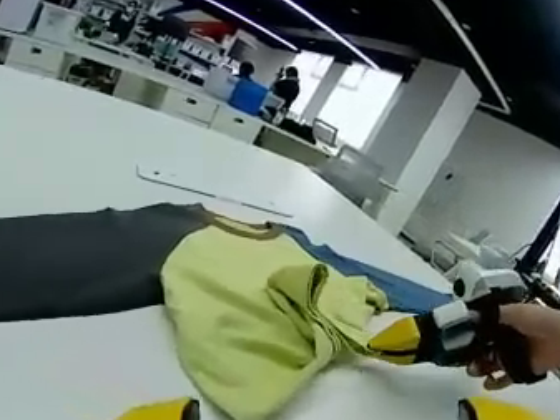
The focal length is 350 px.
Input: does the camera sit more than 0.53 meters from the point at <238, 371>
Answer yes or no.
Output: No.
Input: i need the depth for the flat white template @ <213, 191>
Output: 56.7 centimeters.
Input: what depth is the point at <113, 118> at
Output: 70.1 centimeters.
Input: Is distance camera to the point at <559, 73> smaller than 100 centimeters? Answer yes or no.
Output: No.
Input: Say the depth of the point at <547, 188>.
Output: 385.2 centimeters.
